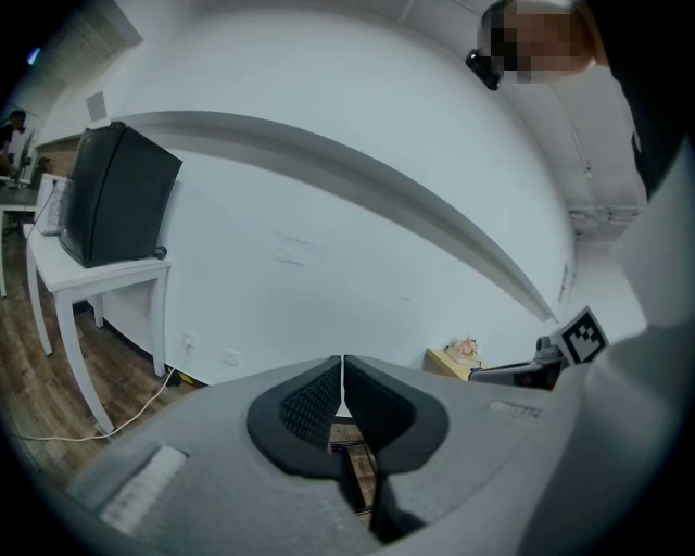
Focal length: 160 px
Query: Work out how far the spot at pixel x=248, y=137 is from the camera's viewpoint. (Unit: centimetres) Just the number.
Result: 59.5
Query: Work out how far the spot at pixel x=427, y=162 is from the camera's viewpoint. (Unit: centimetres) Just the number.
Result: 62.0
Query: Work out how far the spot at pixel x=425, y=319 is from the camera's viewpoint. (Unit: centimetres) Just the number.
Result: 91.4
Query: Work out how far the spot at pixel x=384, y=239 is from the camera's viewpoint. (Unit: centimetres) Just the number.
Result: 79.8
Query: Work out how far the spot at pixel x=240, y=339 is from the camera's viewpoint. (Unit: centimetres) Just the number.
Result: 73.3
